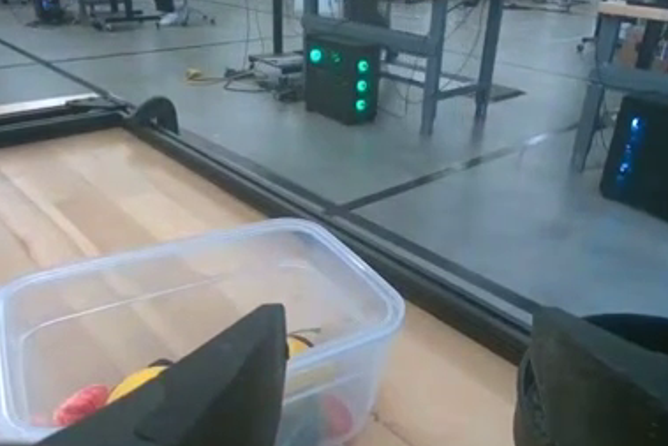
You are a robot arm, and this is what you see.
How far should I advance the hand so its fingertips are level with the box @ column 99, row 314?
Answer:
I'd say 7.8 inches.
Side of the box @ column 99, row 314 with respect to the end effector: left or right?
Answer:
Left, that's it.
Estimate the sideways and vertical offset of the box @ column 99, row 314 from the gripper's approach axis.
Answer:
Shift 6.1 inches left and 3.7 inches down.
